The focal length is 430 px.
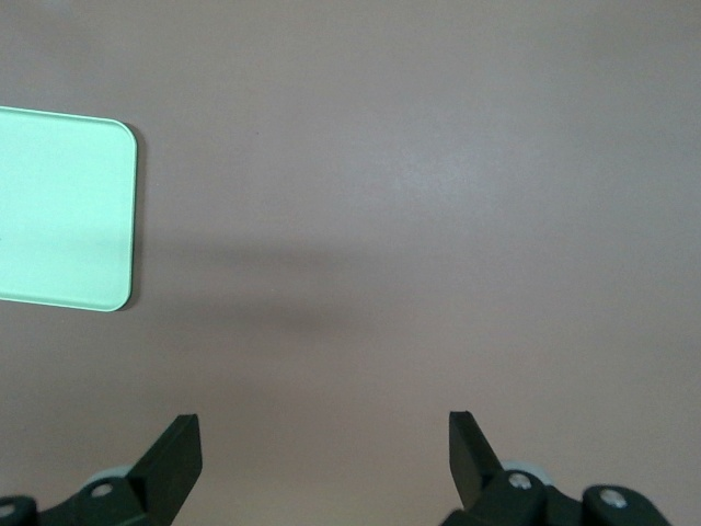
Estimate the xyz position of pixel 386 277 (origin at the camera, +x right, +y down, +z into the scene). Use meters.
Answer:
(0.046, 0.018, 0.595)

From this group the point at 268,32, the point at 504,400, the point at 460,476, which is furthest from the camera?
the point at 504,400

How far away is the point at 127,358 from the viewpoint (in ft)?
2.034

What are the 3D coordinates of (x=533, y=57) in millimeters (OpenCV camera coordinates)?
(236, -271, 549)

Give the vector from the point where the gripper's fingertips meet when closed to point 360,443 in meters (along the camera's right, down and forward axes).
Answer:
(0.022, 0.207, 0.467)

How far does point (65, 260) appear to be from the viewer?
595 mm

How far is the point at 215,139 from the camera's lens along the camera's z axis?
1.879ft

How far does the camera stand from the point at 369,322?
604mm

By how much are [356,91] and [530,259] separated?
0.329 metres

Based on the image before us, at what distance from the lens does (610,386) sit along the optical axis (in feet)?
2.000

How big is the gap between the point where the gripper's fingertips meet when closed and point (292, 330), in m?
0.452

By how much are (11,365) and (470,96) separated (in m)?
0.763

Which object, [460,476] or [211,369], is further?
[211,369]

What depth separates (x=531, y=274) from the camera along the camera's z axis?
1.933 ft

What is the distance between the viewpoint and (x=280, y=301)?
60.3cm

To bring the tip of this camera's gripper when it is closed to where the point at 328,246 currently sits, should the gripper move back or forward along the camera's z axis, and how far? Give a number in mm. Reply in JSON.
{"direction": "forward", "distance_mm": 426}

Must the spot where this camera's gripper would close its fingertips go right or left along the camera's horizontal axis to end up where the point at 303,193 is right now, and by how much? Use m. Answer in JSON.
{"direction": "left", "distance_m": 0.057}

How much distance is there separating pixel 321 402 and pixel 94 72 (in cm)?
55.3

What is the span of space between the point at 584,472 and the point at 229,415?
1.766 feet

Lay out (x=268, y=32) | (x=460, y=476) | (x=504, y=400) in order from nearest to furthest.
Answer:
1. (x=460, y=476)
2. (x=268, y=32)
3. (x=504, y=400)

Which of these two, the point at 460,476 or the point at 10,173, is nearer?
the point at 460,476

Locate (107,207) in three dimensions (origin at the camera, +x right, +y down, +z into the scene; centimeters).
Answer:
(-34.1, -7.9, 58.5)

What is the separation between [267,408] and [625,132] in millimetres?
629

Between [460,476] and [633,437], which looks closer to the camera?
[460,476]

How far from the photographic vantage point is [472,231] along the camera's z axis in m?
0.583

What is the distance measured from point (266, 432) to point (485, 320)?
36.2cm

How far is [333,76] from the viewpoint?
0.558m
